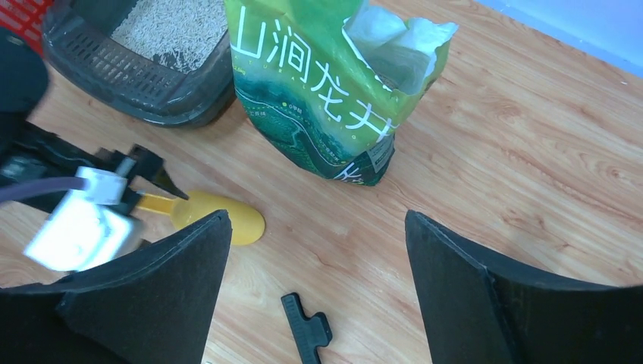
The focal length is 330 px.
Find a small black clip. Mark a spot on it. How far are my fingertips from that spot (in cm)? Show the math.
Where the fingertips would meet: pixel (305, 219), depth ≈ 14.9 cm
Small black clip: pixel (311, 329), depth ≈ 38.1 cm
Ahead = object depth - fingertip depth = 38.1 - 14.9 = 23.2 cm
Right of the fingertips ≈ -0.2 cm
Down from the fingertips ≈ 15.7 cm
Straight-line distance = √(ahead² + right² + down²) = √(23.2² + (-0.2)² + 15.7²) = 28.0 cm
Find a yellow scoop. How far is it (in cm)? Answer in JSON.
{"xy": [183, 211], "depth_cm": 39.2}
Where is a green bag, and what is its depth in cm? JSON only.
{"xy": [338, 64], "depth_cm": 23.9}
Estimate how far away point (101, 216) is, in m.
0.201
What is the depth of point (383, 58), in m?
0.232
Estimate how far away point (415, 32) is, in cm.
22.7
